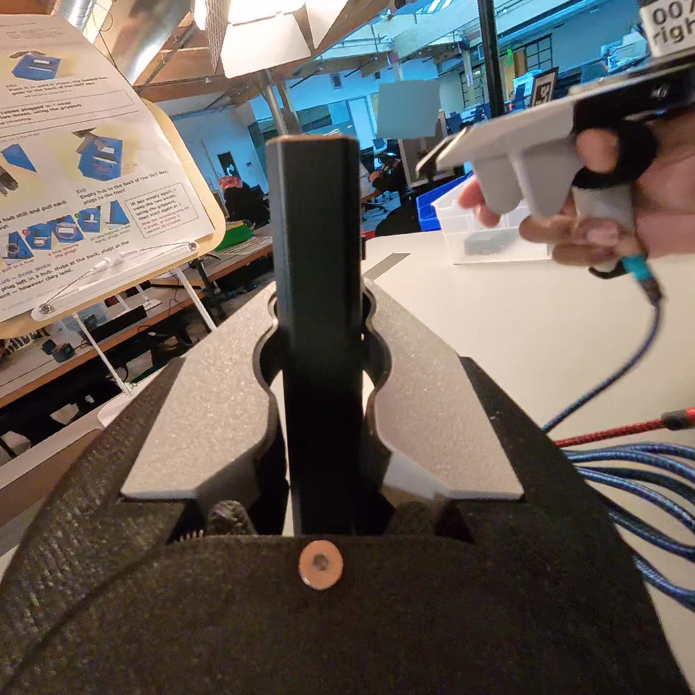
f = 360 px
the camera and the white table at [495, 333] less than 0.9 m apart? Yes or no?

Yes.

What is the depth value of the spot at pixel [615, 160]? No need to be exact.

Around 0.18 m.

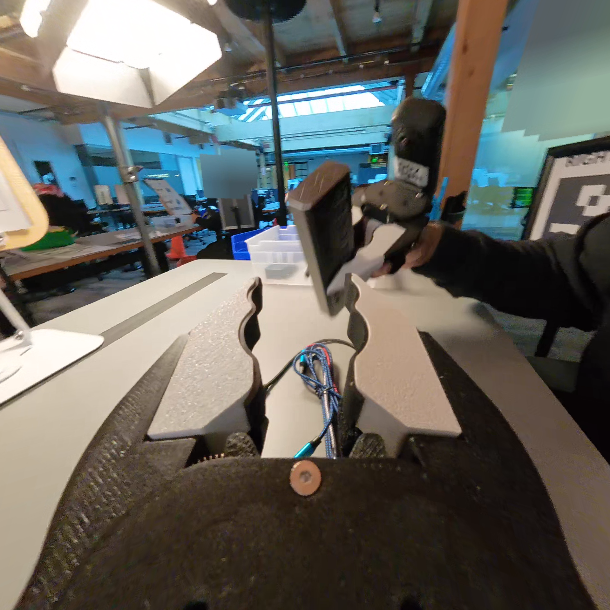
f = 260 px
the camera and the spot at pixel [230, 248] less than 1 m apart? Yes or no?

No.

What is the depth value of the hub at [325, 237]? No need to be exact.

Around 0.20 m.

